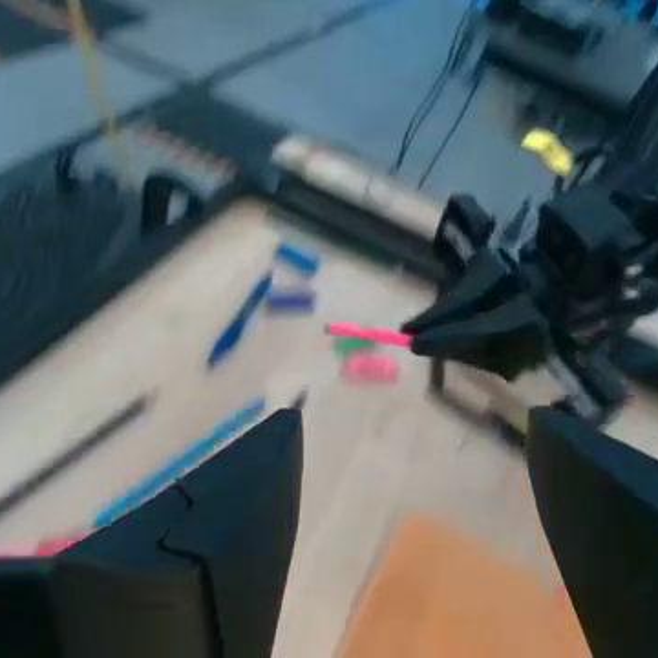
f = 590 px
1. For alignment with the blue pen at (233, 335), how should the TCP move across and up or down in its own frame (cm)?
left 12.9 centimetres, then down 12.5 centimetres
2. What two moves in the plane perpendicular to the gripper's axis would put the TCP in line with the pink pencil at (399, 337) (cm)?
right 1.0 centimetres, then down 7.0 centimetres
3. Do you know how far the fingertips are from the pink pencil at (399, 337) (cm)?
25.3 centimetres
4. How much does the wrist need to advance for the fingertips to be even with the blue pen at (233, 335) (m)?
0.399 metres
